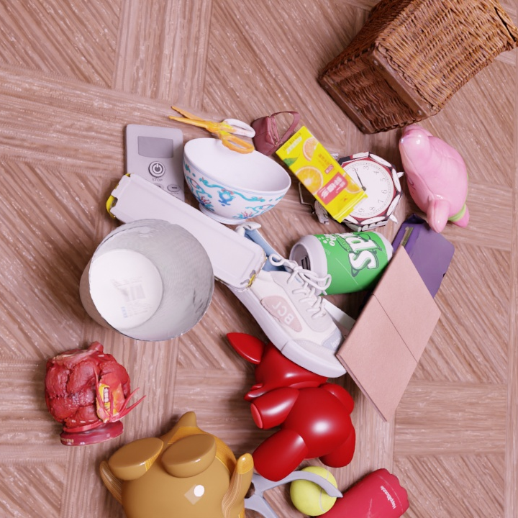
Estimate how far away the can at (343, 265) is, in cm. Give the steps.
Edge pixels: (289, 258), (392, 252)
Actual size ≈ 15.1 cm
Apparent size = sqrt((392 - 289)^2 + (258 - 252)^2) = 103 px
Focal length ≈ 660 px
Distance = focal length * actual size / apparent size = 660 * 15.1 / 103 = 96.8 cm
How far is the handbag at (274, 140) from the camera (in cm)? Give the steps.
Edge pixels: (251, 124), (298, 124)
Actual size ≈ 6.5 cm
Apparent size = 298 - 251 = 47 px
Distance = focal length * actual size / apparent size = 660 * 6.5 / 47 = 91.3 cm
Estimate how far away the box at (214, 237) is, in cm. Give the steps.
Edge pixels: (113, 189), (257, 272)
Actual size ≈ 20.6 cm
Apparent size = sqrt((257 - 113)^2 + (272 - 189)^2) = 166 px
Distance = focal length * actual size / apparent size = 660 * 20.6 / 166 = 81.9 cm
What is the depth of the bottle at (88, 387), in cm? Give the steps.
Edge pixels: (72, 349), (109, 440)
Actual size ≈ 11.4 cm
Apparent size = sqrt((109 - 72)^2 + (440 - 349)^2) = 98 px
Distance = focal length * actual size / apparent size = 660 * 11.4 / 98 = 76.8 cm
